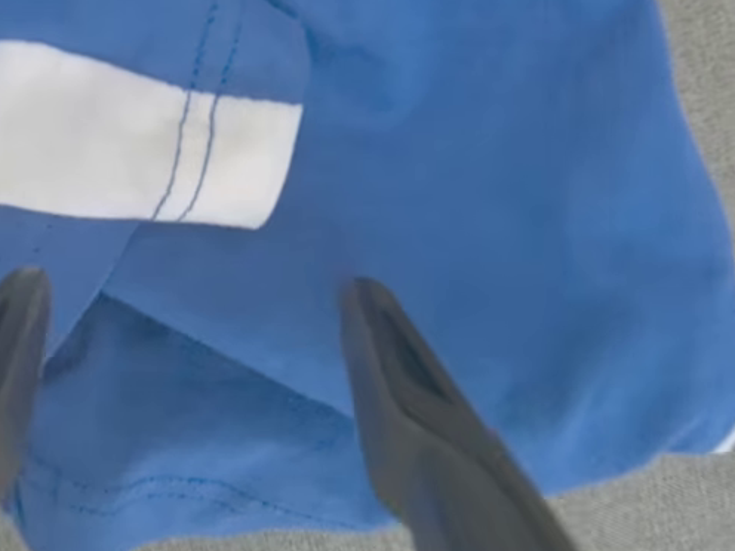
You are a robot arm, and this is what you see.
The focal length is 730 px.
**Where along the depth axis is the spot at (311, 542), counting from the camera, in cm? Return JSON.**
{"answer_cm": 17.9}

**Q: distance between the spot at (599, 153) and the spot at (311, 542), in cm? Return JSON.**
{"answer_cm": 10.7}

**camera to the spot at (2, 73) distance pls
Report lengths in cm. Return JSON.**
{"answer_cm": 9.8}

